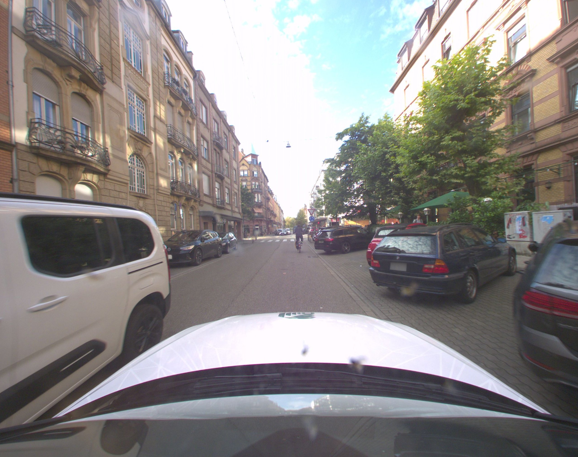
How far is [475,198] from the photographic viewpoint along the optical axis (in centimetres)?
1030

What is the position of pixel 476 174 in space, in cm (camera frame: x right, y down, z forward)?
(844, -241, 978)

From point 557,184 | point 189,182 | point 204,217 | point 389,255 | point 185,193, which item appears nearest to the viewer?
point 389,255

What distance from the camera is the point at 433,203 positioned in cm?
1336

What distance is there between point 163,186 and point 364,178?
14071mm

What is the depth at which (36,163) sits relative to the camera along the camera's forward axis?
733cm

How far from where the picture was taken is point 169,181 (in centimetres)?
1539

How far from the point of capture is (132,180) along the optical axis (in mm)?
12215

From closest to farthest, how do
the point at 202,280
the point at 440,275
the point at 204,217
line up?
the point at 440,275 → the point at 202,280 → the point at 204,217

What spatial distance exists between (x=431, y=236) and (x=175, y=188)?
1522 cm

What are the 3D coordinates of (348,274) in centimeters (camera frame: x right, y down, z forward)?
(191, 144, 703)

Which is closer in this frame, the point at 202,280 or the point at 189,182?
the point at 202,280

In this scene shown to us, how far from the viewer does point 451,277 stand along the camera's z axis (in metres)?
3.65

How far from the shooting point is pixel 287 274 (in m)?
7.33

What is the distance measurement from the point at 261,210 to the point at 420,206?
1847 inches

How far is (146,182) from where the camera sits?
43.2 feet

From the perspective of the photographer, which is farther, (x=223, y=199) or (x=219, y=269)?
(x=223, y=199)

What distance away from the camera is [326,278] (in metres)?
6.59

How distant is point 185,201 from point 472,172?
59.2 ft

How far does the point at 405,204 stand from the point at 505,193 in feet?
19.9

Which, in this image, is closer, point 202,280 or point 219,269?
point 202,280

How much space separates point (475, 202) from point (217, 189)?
75.9 feet

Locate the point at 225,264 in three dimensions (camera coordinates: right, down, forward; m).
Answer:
(-2.95, 1.62, 10.20)
